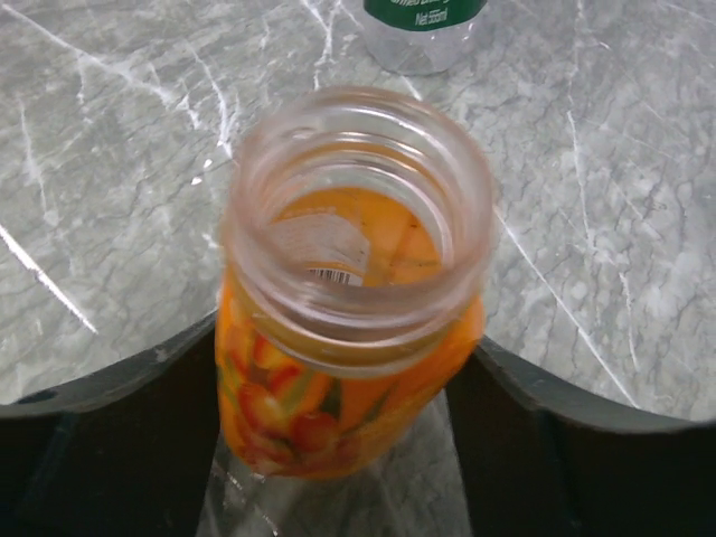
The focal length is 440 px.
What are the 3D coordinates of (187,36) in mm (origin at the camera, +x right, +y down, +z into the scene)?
(-91, -126, 233)

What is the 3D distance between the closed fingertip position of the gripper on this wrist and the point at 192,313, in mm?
57

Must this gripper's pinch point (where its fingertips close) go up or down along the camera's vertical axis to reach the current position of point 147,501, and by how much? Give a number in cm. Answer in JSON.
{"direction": "down", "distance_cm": 2.7}

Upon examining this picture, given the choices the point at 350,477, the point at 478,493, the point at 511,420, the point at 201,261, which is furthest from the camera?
the point at 201,261

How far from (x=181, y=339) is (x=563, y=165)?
0.208m

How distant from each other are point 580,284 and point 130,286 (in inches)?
7.43

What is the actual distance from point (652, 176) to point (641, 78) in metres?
0.086

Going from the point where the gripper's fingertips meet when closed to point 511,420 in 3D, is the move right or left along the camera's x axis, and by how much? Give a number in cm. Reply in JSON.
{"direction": "right", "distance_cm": 3.4}

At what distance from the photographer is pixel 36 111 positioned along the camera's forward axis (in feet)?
0.640

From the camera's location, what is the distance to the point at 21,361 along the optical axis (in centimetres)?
14.6

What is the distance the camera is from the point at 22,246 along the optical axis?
16.5cm

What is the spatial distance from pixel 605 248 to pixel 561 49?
152 mm

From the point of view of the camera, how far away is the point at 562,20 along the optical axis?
0.977ft

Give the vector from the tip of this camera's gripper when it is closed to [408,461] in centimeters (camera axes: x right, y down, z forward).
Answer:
(2.4, 4.8, 0.1)

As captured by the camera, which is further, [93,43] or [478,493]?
[93,43]

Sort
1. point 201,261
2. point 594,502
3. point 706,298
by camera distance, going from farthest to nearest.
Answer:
point 706,298 > point 201,261 > point 594,502

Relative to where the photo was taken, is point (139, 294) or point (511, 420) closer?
point (511, 420)

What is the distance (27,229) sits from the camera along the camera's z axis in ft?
0.553

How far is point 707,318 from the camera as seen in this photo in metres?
0.199

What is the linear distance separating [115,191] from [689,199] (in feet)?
0.936

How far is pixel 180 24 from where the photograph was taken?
9.32 inches

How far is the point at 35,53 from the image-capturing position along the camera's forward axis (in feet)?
0.691

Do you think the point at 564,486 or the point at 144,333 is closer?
the point at 564,486

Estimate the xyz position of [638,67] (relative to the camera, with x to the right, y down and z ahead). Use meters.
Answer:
(0.185, -0.134, 0.285)

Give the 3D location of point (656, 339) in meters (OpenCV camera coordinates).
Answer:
(0.131, 0.030, 0.189)

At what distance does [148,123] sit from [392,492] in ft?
0.615

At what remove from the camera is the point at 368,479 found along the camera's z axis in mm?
146
